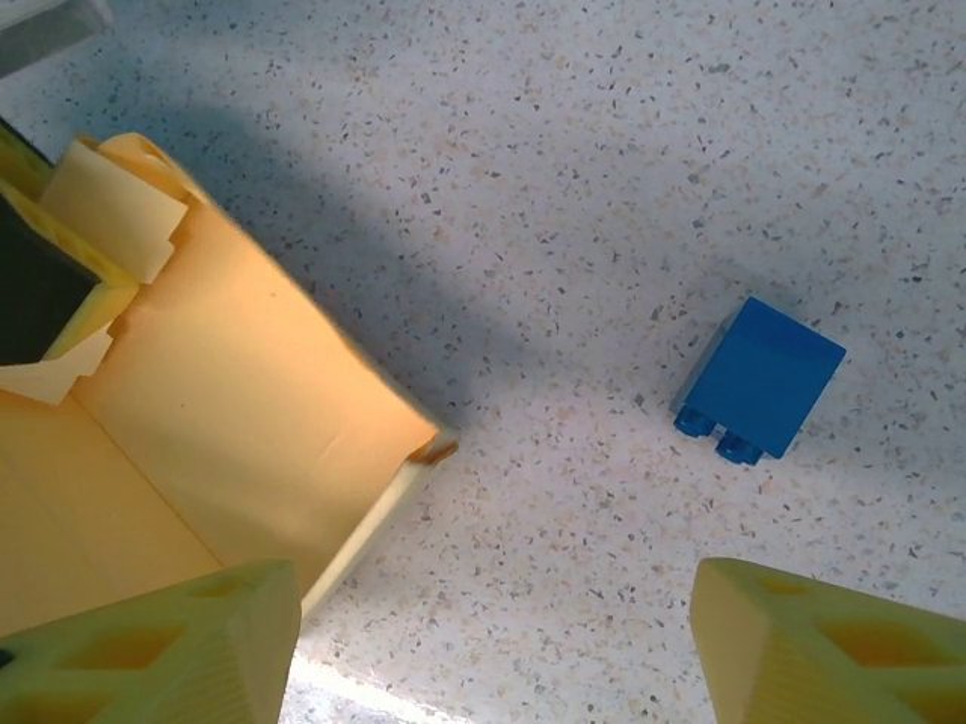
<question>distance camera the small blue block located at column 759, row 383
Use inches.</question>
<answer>6.8 in</answer>
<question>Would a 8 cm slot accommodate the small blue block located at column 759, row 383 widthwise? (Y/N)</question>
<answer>Y</answer>
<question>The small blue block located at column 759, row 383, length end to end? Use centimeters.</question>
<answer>4.7 cm</answer>
